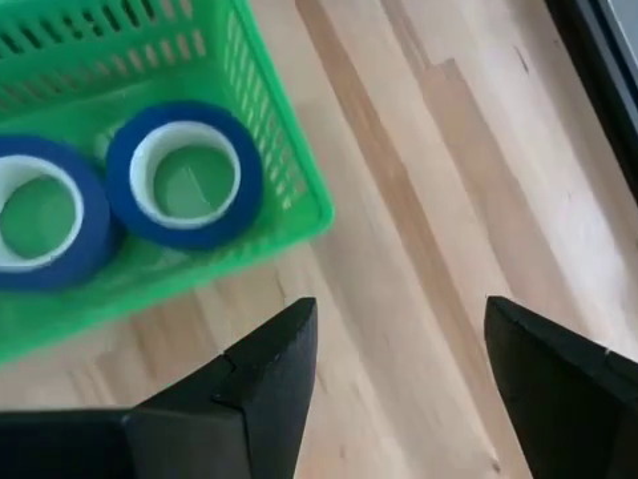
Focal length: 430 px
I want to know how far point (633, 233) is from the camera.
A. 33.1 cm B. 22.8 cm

B

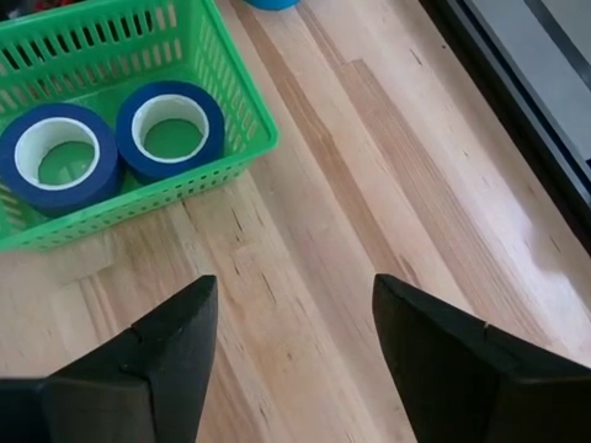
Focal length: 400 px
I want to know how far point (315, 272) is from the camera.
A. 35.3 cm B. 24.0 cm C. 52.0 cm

B

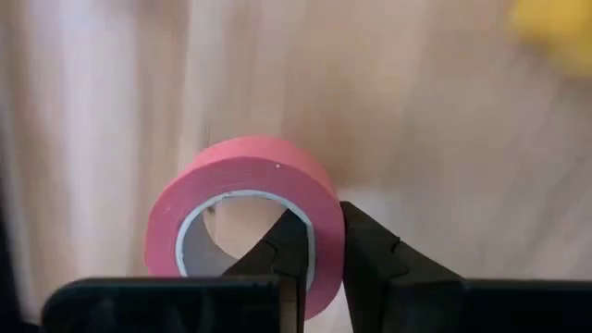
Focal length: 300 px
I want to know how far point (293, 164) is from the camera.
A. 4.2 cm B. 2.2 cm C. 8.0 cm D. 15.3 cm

C

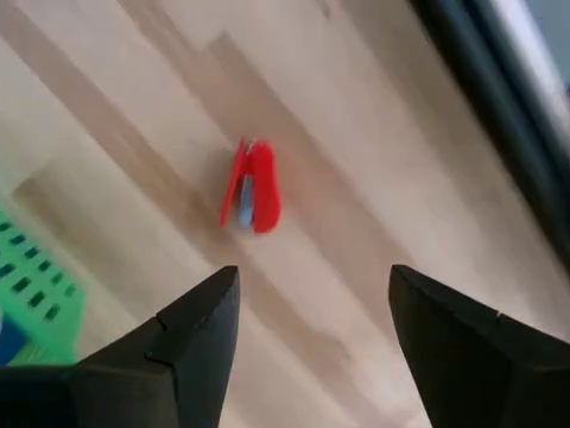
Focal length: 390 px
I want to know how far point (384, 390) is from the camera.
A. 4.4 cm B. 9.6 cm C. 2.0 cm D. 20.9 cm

D

